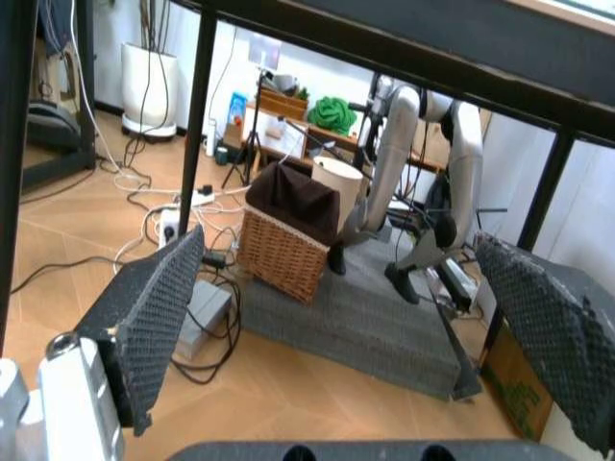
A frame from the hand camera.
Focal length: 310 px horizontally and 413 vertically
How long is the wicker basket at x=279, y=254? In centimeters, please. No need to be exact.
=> around 29 cm
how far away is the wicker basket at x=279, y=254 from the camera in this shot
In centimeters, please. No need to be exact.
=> Close to 107 cm.
